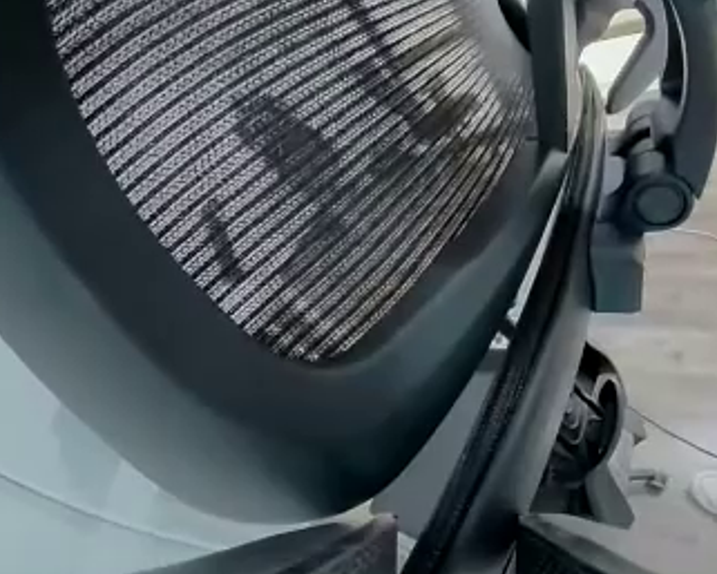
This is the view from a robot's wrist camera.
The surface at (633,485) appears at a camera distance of 0.623 meters.
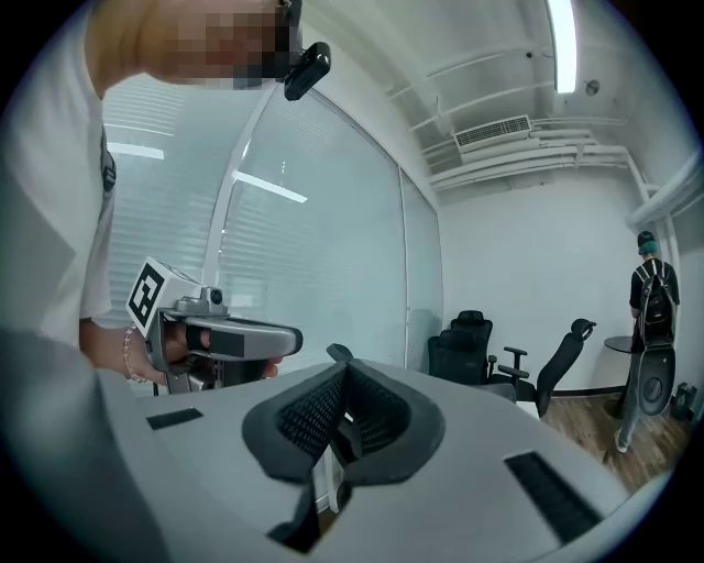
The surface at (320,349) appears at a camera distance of 0.619 meters.
